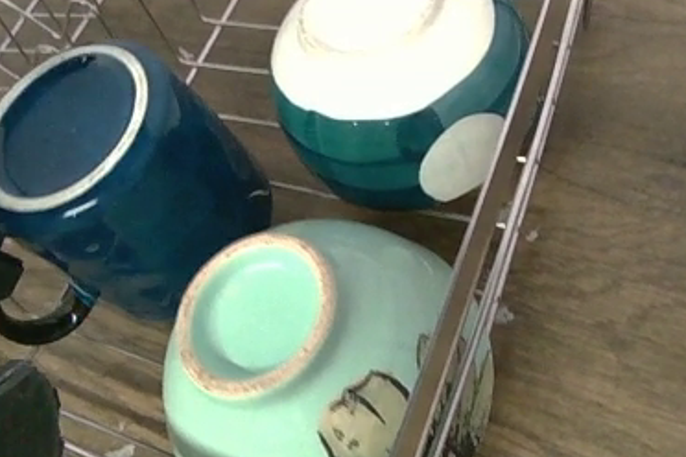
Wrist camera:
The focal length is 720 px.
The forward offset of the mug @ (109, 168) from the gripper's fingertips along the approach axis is 14.0 cm.
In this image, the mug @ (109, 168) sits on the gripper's left.
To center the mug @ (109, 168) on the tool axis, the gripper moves 9.4 cm left and 3.5 cm down.
